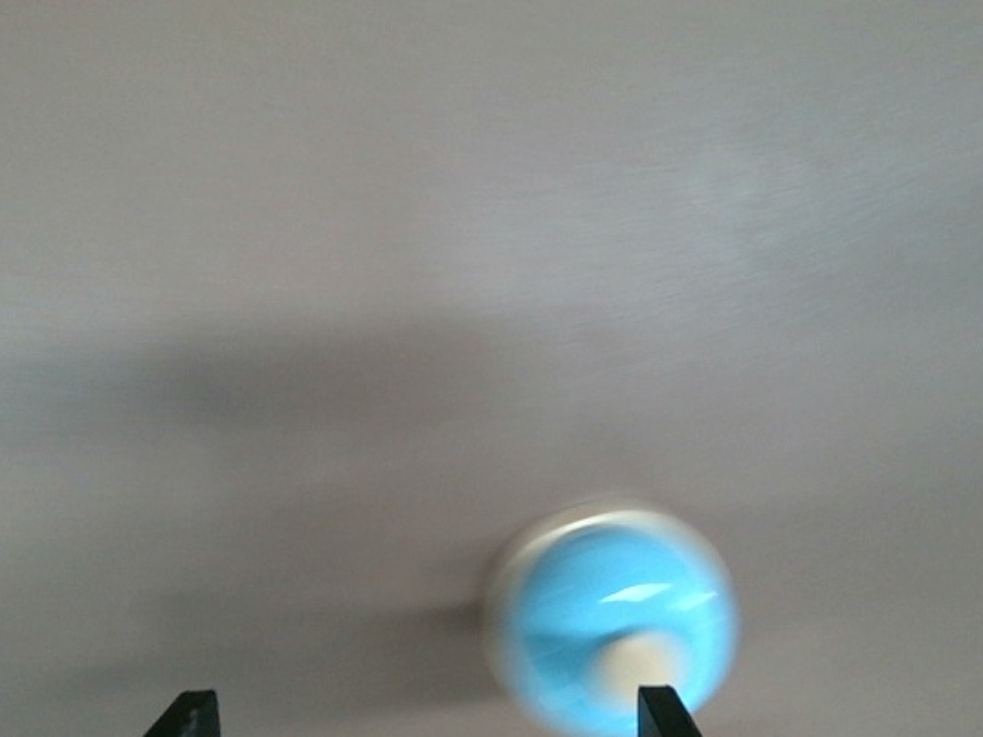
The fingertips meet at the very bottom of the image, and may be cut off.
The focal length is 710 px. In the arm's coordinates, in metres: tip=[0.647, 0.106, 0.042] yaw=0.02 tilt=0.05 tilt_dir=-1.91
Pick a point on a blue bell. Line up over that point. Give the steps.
Blue bell: at (617, 622)
Where the gripper would land: (440, 618)
Gap right in the picture ~ 0.045 m
Gap up in the picture ~ 0.014 m
Picture right, in the arm's axes = (cos(yaw), sin(yaw)) = (cos(0.02), sin(0.02)) = (1.000, 0.020)
Picture up, in the arm's axes = (-sin(yaw), cos(yaw)) = (-0.020, 1.000)
Move = gap right * picture right + gap up * picture up = 0.045 * (1.000, 0.020) + 0.014 * (-0.020, 1.000) = (0.045, 0.015) m
Goal = tip + move = (0.647, 0.106) + (0.045, 0.015) = (0.692, 0.121) m
Distance to move = sqrt(0.045**2 + 0.015**2) = 0.047 m
Lined up before moving (within 0.02 m)? 0.047 >= 0.02, so no
